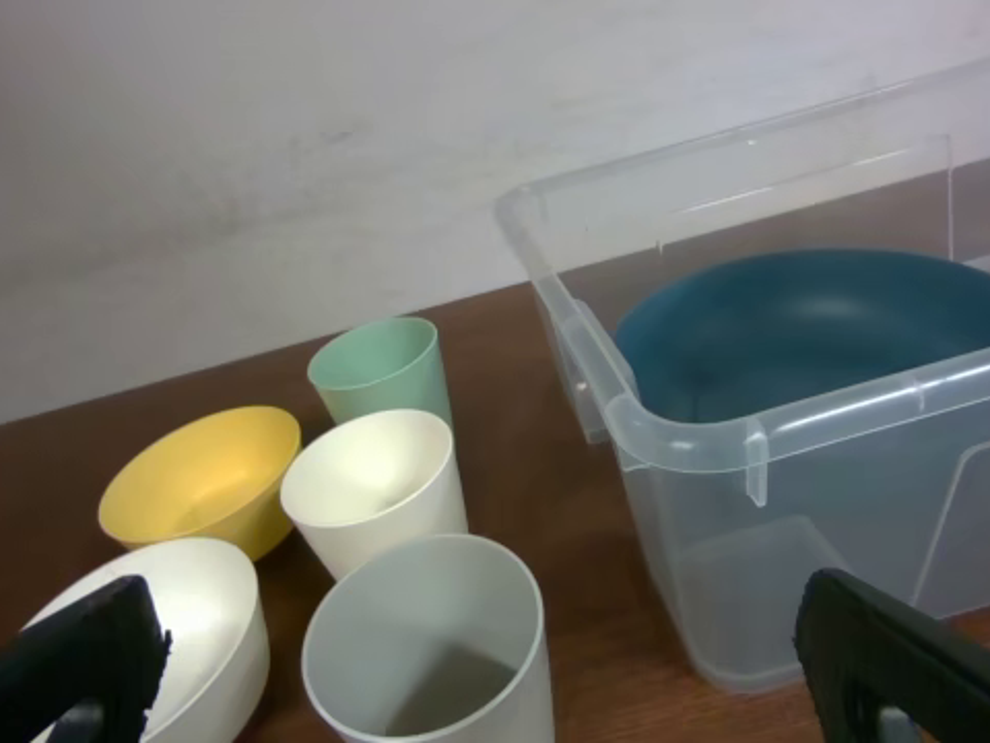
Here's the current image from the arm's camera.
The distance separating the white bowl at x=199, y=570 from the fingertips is 27.8 centimeters.
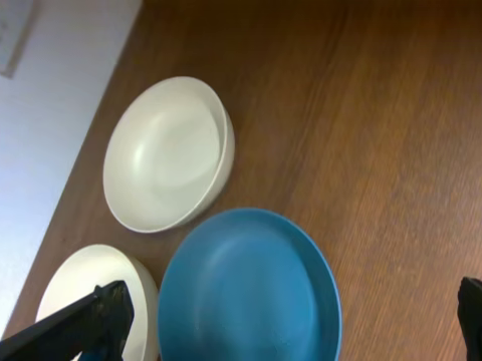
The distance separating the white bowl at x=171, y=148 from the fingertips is 41.2 centimeters.
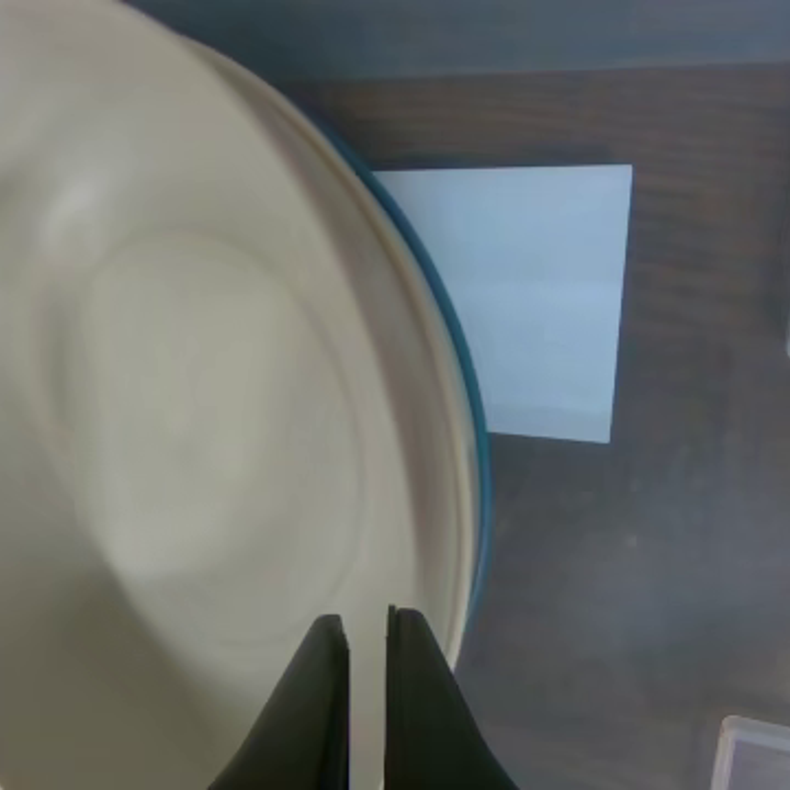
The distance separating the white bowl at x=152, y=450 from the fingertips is 13.7 centimeters.
